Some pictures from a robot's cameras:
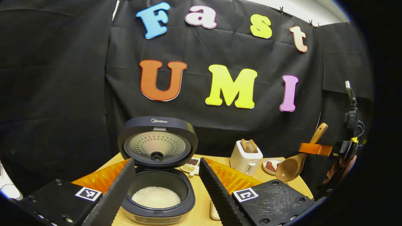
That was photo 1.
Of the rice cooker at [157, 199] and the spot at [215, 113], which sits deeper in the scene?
the spot at [215, 113]
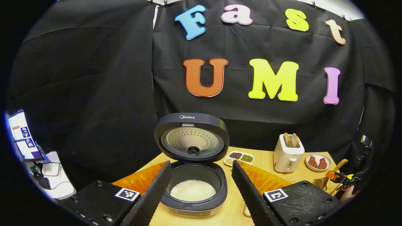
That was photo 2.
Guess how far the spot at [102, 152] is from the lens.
approx. 68.7 cm
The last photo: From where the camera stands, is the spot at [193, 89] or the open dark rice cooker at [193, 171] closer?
the open dark rice cooker at [193, 171]
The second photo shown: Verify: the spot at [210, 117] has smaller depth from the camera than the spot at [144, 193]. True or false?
false
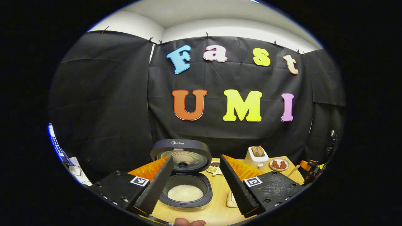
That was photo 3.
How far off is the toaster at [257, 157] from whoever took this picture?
approx. 48.1 cm
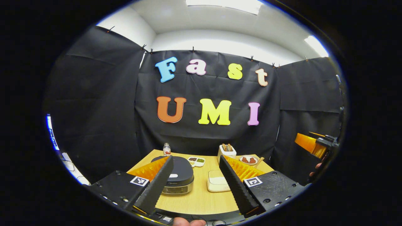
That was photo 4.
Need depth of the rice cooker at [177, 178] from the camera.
approx. 31.4 cm
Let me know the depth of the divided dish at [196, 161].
approx. 75.2 cm
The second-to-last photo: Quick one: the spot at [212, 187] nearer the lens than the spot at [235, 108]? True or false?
true
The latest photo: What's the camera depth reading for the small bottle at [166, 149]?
approx. 70.6 cm
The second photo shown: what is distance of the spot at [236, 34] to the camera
approx. 68.7 cm
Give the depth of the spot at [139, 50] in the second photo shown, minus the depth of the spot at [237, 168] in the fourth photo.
68.0 cm
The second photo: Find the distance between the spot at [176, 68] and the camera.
approx. 89.8 cm
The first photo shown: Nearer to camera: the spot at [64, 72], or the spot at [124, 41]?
the spot at [64, 72]
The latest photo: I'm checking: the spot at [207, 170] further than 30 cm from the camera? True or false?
true
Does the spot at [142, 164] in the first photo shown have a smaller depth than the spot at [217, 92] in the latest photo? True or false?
true
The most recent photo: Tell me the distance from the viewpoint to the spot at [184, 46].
approx. 112.2 cm
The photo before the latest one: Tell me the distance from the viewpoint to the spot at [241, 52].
approx. 68.3 cm
